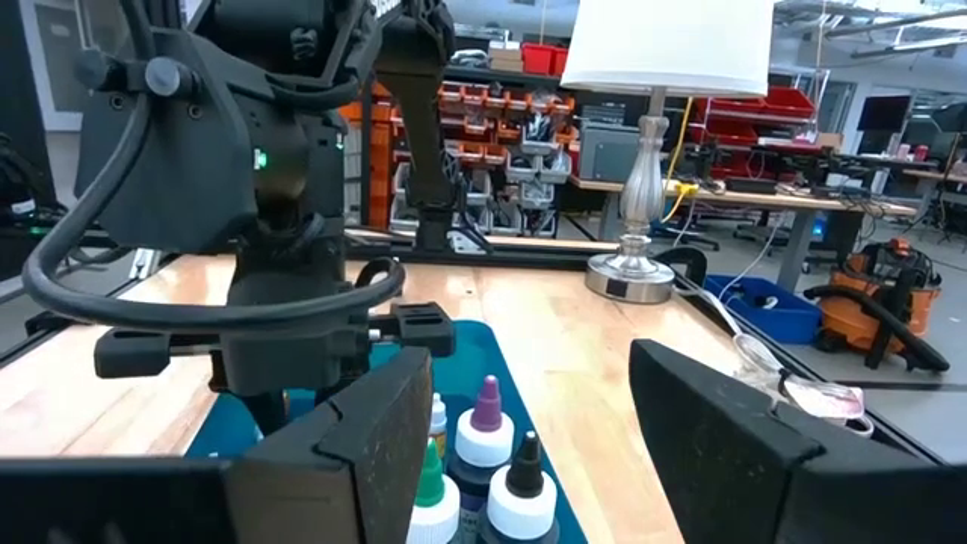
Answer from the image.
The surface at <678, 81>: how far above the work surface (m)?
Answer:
Relative to the work surface, the height of the surface at <678, 81> is 0.286m.
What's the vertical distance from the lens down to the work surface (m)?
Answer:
The camera is 0.241m above the work surface.
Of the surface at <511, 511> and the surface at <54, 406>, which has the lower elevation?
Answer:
Of the surface at <511, 511> and the surface at <54, 406>, the surface at <54, 406> is lower.
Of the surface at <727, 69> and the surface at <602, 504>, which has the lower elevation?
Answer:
The one that's lower is the surface at <602, 504>.
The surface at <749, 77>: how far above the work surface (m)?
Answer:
Measured up from the work surface, the surface at <749, 77> is at 0.296m.
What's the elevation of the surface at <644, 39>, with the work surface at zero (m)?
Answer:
The surface at <644, 39> is 0.328m above the work surface.
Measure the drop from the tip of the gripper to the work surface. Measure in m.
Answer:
The fingertips are 0.189m off the work surface.
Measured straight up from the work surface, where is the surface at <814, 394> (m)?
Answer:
Relative to the work surface, the height of the surface at <814, 394> is 0.035m.
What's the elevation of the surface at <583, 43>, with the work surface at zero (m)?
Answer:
Measured up from the work surface, the surface at <583, 43> is at 0.322m.
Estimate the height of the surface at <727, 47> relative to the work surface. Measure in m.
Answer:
Relative to the work surface, the height of the surface at <727, 47> is 0.326m.
